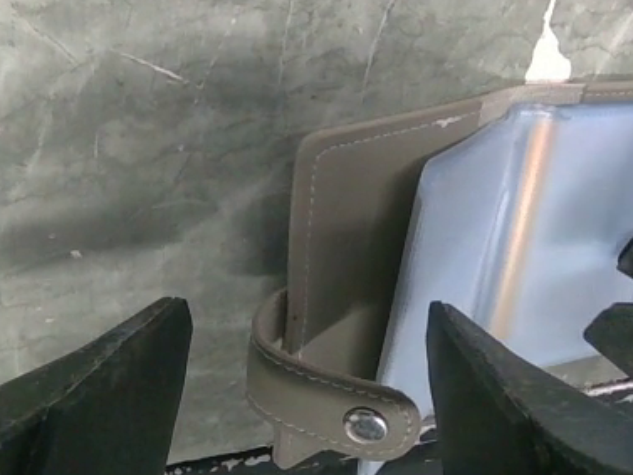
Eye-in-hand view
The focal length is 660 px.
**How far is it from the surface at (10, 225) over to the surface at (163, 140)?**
~0.041 m.

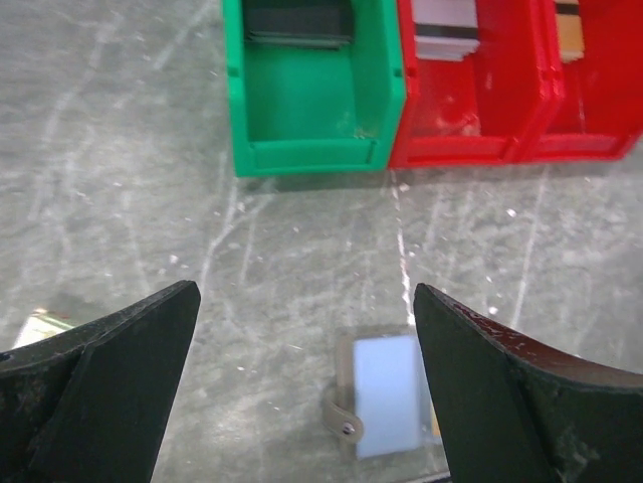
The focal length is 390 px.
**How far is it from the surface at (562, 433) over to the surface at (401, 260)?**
~0.287 m.

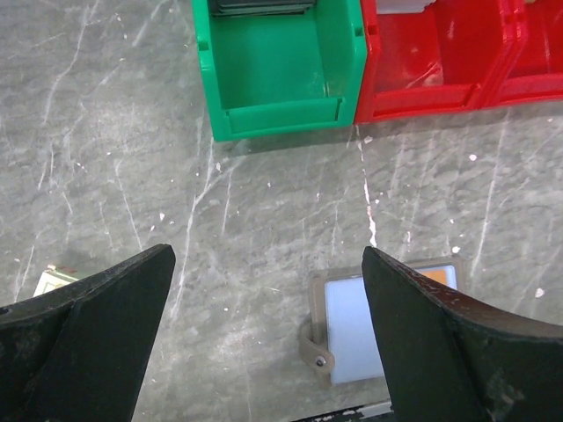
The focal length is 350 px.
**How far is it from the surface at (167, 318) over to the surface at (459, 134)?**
~0.333 m.

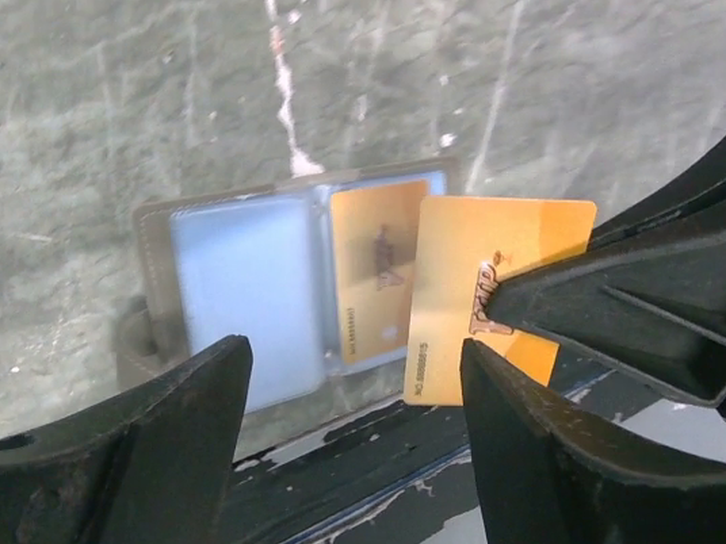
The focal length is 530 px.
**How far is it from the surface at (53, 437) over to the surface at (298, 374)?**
~0.170 m.

